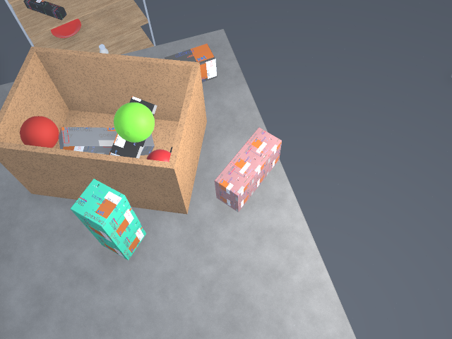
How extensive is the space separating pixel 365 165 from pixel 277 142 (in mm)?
1175

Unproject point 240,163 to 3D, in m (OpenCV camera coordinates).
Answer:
(0.032, -0.013, 0.960)

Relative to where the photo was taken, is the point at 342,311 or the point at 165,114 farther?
the point at 165,114

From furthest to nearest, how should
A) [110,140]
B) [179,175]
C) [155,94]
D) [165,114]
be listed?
[165,114]
[155,94]
[110,140]
[179,175]

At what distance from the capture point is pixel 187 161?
931mm

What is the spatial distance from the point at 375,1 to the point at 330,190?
4.175ft

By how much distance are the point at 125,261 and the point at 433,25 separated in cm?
225.0

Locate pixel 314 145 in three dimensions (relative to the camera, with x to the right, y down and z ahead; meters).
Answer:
(0.423, -0.116, 2.092)

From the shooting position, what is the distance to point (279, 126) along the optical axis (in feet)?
7.047

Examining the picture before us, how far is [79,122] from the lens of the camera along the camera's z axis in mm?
1134

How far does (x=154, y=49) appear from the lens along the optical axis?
125.0cm

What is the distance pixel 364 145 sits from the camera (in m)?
2.082

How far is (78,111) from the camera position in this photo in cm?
115.1

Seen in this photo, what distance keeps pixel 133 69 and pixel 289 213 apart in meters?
0.475

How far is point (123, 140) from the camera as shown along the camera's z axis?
3.063 ft

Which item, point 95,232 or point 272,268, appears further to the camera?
point 272,268

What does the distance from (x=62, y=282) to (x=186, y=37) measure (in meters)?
1.810

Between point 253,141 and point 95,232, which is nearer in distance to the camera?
point 95,232

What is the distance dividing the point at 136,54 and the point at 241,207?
0.559m

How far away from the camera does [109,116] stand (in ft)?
3.740

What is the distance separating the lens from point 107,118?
3.733 ft

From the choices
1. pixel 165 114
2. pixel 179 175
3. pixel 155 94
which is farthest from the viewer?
pixel 165 114

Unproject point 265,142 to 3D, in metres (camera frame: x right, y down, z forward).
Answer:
(0.090, -0.061, 0.984)
